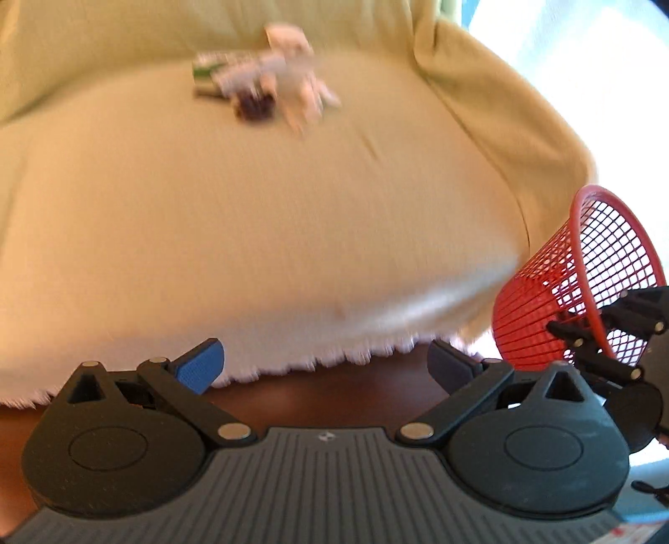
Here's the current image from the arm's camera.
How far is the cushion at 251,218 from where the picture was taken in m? 0.356
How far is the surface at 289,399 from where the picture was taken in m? 0.631
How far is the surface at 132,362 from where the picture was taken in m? 0.277
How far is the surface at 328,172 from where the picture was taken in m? 0.410
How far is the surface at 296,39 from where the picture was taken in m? 0.493
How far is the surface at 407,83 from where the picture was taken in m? 0.593
